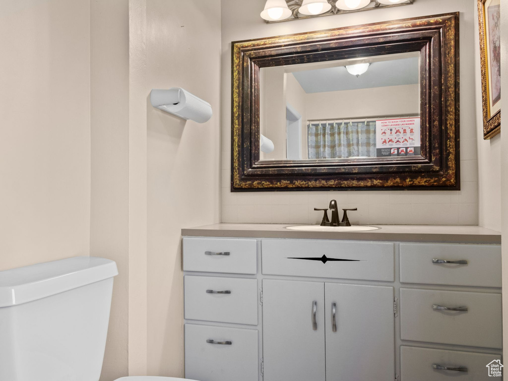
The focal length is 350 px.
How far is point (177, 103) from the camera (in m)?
1.435
